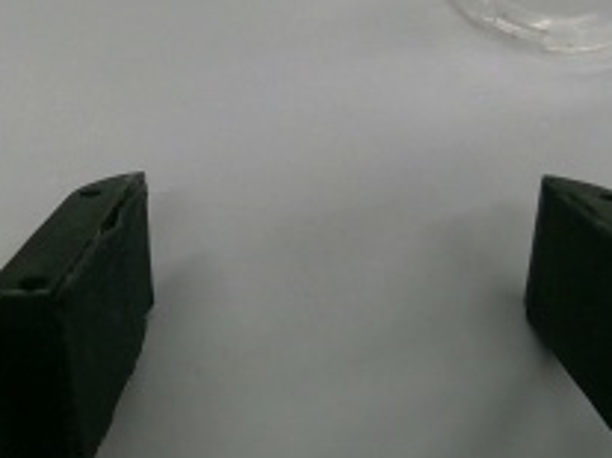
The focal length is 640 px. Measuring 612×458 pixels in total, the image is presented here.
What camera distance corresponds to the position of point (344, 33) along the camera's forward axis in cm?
13.9

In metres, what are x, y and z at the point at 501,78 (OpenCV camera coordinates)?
(0.041, -0.032, 0.134)

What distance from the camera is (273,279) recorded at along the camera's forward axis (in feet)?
0.372

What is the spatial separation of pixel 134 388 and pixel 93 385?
3.4 centimetres

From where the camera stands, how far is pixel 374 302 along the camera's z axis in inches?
4.40

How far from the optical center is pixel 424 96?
0.132 metres

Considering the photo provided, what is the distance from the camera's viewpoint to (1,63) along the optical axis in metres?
0.134

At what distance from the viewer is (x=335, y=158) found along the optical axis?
0.409ft

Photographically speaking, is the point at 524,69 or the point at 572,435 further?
the point at 524,69

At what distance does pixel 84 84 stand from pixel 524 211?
92mm

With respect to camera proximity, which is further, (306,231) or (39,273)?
(306,231)

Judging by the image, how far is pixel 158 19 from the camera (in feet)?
0.461

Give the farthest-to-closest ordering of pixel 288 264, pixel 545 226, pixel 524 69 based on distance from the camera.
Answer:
1. pixel 524 69
2. pixel 288 264
3. pixel 545 226

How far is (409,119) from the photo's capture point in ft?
0.423

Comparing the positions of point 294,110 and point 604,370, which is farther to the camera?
point 294,110

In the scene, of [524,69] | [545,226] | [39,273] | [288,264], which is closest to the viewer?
[39,273]

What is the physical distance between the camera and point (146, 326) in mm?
107

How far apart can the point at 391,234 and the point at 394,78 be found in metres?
0.037

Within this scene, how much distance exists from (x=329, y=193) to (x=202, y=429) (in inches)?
1.87

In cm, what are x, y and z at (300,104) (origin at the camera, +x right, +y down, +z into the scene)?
(-0.1, -2.6, 13.1)

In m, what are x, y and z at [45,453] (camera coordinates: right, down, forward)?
(-0.028, 0.024, 0.068)

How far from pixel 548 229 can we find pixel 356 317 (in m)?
0.036
